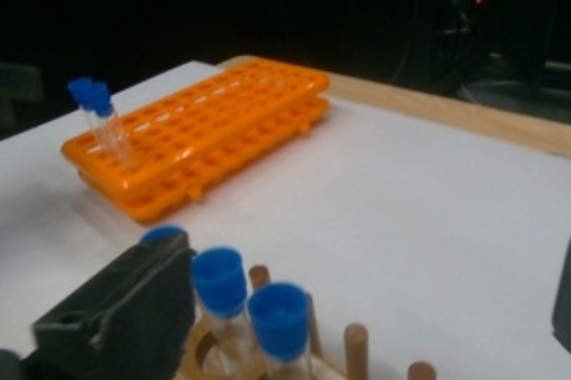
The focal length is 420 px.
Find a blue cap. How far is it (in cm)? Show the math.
Location: (278, 301)
Edges: (277, 284), (277, 359)
Size in pixels = 359 − 284 = 75 px
Actual size ≈ 2.1 cm
Depth = focal length × actual size / size in pixels = 420 × 2.1 / 75 = 11.8 cm
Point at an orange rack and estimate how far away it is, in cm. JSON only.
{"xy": [218, 124], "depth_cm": 38.3}
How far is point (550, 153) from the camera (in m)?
0.408
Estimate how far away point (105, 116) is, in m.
0.298
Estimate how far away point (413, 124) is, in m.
0.436
